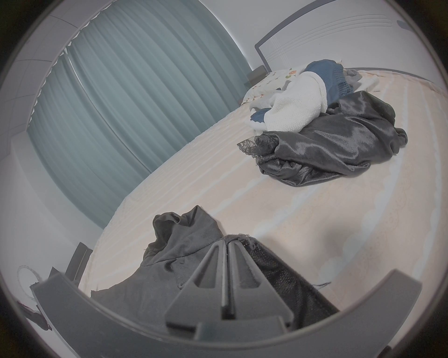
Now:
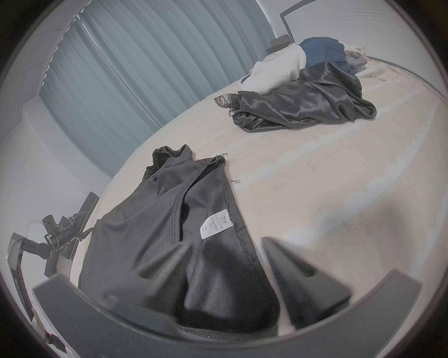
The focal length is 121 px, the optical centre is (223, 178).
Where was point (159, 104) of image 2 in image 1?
[147, 148]
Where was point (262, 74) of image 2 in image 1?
[289, 107]
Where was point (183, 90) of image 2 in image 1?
[170, 132]
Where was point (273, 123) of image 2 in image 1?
[326, 172]
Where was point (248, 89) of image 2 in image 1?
[278, 128]
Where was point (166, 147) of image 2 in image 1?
[171, 214]
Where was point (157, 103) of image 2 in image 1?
[145, 147]
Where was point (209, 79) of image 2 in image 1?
[195, 120]
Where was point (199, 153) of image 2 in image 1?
[228, 223]
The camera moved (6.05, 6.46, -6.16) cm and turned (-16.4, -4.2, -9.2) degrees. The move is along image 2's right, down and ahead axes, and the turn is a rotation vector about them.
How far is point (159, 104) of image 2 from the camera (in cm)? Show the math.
Match in image 1: (147, 148)
Lens distortion: too large to triangulate
Estimated depth ~ 120.5 cm
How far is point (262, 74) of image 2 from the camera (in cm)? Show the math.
Match in image 1: (289, 107)
Lens distortion: too large to triangulate
Estimated depth ~ 17.8 cm
